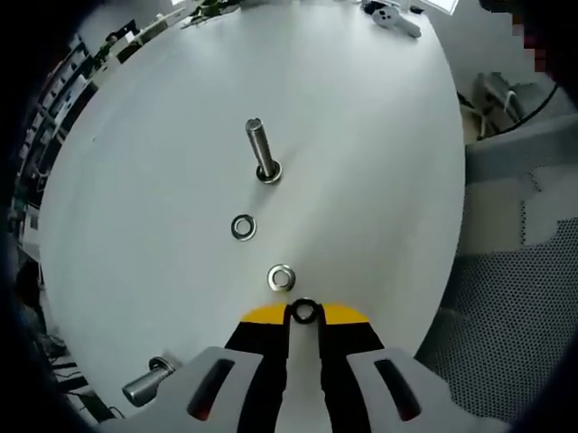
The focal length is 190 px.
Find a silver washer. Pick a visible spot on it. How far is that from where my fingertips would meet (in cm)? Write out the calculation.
Where the fingertips would meet: at (296, 294), depth ≈ 12.4 cm
Silver washer: at (284, 270), depth ≈ 13.1 cm
Ahead = object depth − fingertip depth = 13.1 − 12.4 = 0.7 cm
Right of the fingertips ≈ -0.9 cm
Down from the fingertips ≈ -1.6 cm
Distance = √(ahead² + right² + down²) = √(0.7² + (-0.9)² + (-1.6)²) = 2.0 cm
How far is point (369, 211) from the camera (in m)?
0.141
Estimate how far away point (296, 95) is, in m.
0.171
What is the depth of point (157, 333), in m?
0.115
